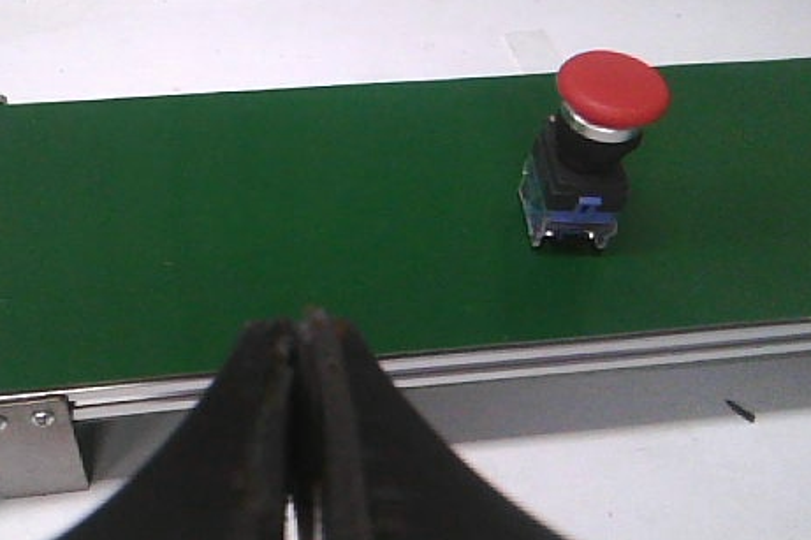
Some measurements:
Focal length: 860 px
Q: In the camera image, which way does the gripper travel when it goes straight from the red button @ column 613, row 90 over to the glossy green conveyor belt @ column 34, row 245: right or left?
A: left
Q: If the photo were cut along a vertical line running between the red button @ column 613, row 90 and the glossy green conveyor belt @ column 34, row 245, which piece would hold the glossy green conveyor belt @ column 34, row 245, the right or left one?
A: left
